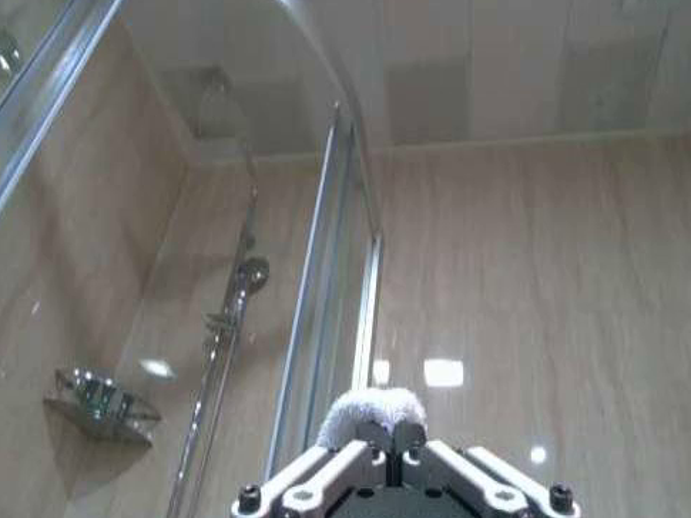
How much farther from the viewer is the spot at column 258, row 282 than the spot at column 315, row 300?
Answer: About 0.55 m.
